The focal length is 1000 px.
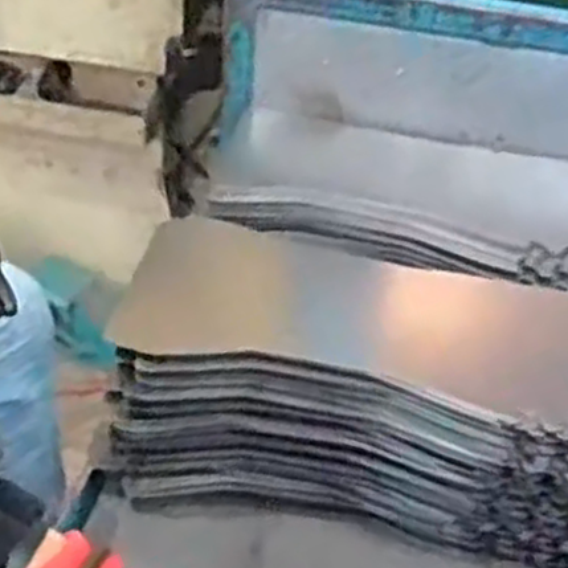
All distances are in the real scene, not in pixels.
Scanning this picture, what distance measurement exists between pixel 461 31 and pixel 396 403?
472mm

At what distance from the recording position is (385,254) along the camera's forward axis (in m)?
1.117

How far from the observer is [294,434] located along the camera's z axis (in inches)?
37.09

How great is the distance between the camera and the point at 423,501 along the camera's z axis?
936 mm

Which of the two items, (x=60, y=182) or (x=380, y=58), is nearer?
(x=380, y=58)

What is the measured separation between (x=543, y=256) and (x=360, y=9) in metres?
0.356

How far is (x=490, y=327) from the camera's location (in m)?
1.082

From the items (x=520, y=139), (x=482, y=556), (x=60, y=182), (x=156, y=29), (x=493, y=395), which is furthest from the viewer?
(x=60, y=182)

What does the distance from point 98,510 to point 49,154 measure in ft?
2.511

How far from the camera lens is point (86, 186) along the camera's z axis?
5.367ft

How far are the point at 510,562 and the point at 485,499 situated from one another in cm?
7.0

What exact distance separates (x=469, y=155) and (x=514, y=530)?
1.627ft

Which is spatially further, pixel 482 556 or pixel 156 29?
pixel 156 29

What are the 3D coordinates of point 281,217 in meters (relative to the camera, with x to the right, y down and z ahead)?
(-0.002, -0.073, 1.118)

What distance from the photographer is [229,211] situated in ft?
3.620

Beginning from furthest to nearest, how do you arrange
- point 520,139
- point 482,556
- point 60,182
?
point 60,182, point 520,139, point 482,556

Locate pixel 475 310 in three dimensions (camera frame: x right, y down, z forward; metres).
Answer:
(0.208, 0.029, 1.078)

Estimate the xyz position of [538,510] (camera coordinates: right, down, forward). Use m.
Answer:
(0.236, 0.210, 0.910)

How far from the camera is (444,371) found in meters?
1.145

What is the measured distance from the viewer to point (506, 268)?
1.061 m

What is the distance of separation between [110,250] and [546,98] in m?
0.796

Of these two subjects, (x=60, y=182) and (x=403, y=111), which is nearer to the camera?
(x=403, y=111)

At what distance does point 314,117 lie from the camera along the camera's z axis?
48.87 inches
